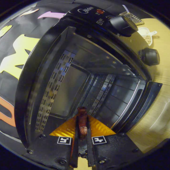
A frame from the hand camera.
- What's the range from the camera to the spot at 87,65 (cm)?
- The camera is 19.6 centimetres from the spot at 87,65.
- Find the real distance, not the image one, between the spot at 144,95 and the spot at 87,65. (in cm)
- About 15.9 centimetres apart.
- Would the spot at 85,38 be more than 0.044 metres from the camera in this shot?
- Yes.
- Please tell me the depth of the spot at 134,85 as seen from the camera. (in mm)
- Close to 118 millimetres.
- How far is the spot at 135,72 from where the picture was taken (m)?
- About 0.104 metres.
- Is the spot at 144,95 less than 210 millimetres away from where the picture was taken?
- Yes.
